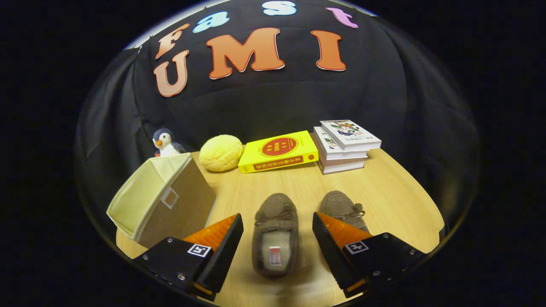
Q: Compute the depth of point (324, 88) in camera coordinates.
1. 572 millimetres
2. 406 millimetres
A: 1
Q: Range to point (333, 132)?
1. 463 millimetres
2. 256 millimetres
A: 1
Q: camera distance: point (206, 230) less than point (305, 118)?
1. Yes
2. No
A: 1
Q: State how much farther from the camera point (214, 94) is than point (319, 208).
1. 270 millimetres
2. 139 millimetres
A: 1
Q: Depth of point (217, 233) from the viewer?
1. 185 millimetres
2. 95 millimetres
3. 360 millimetres
A: 2
Q: If I drew a straight line from point (206, 230) to point (319, 208), how long would it be?
1. 156 millimetres
2. 268 millimetres
A: 2
Q: how far between point (305, 118) and point (214, 94)
1. 51 millimetres
2. 226 millimetres
3. 107 millimetres
4. 474 millimetres
A: 4
